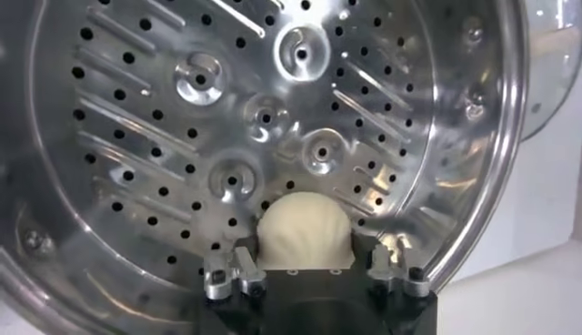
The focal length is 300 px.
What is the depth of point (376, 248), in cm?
19.2
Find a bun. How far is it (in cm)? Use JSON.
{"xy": [302, 227], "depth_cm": 21.2}
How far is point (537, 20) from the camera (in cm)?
42.7
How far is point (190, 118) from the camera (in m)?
0.197
